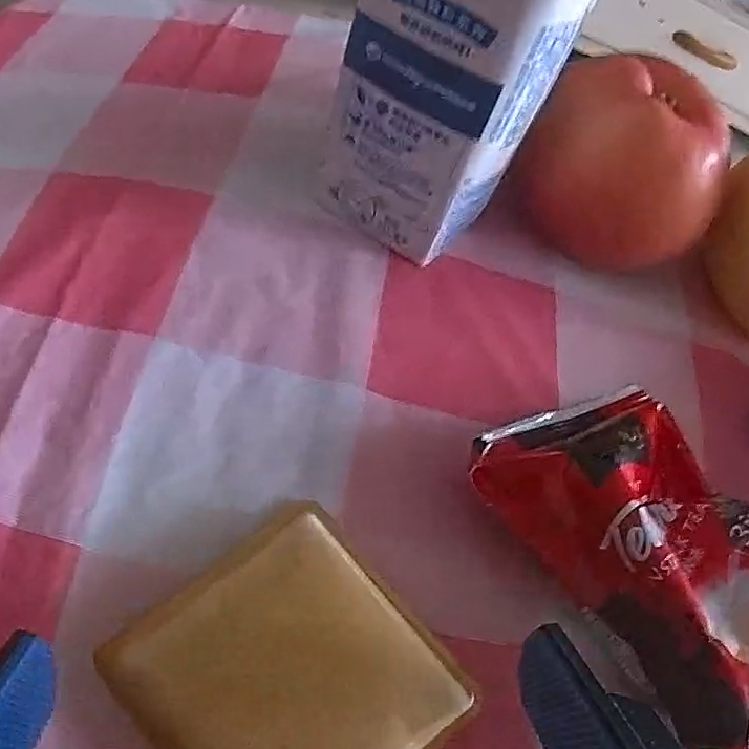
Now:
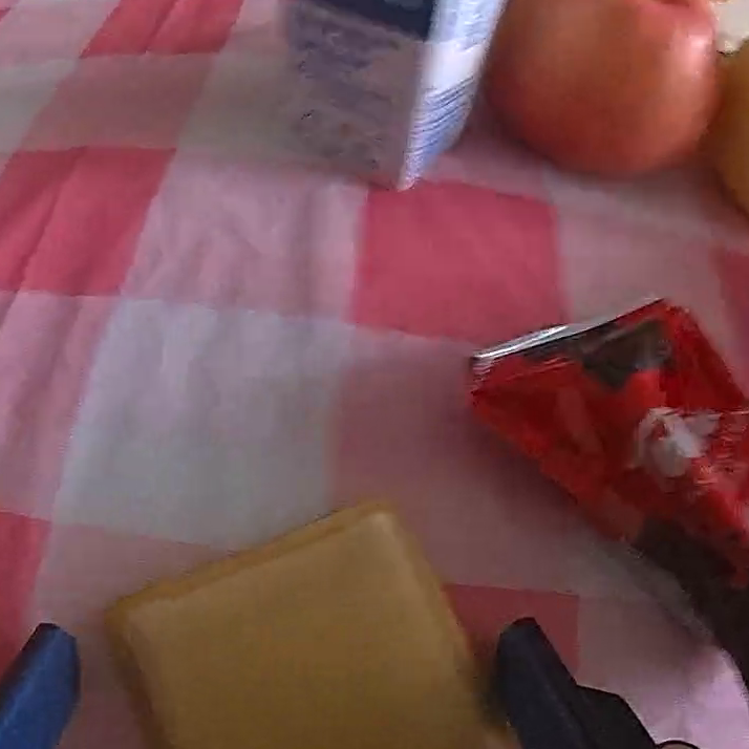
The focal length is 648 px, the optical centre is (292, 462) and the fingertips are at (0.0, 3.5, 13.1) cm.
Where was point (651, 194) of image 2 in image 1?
[646, 289]
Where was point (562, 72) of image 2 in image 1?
[585, 174]
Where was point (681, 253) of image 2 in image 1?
[665, 346]
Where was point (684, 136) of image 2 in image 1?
[685, 241]
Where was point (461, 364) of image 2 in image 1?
[465, 442]
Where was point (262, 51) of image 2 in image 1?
[300, 104]
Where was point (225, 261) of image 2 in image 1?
[256, 317]
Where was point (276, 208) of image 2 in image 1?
[307, 270]
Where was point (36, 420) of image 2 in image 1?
[70, 449]
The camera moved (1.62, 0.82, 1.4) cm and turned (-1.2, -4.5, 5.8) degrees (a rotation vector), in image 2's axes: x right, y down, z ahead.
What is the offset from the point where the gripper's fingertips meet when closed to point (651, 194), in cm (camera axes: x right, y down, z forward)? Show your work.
Match in image 1: (646, 289)
Lens distortion: too large to triangulate
Depth ≈ 16.9 cm
Right of the camera ≈ 11.4 cm
Down from the camera ≈ -8.5 cm
Offset = (right, down, depth) - fingertips = (11.4, -8.5, 16.9) - (0.0, 3.5, 13.1) = (11.4, -12.0, 3.8) cm
Is that point where the fingertips would close? no
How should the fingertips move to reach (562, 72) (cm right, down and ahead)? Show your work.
Match in image 1: (585, 174)
Lens distortion: too large to triangulate
Depth ≈ 13.7 cm
Right of the camera ≈ 7.1 cm
Down from the camera ≈ -10.3 cm
Offset = (right, down, depth) - fingertips = (7.1, -10.3, 13.7) - (0.0, 3.5, 13.1) = (7.1, -13.8, 0.6) cm
Is that point where the fingertips would close? no
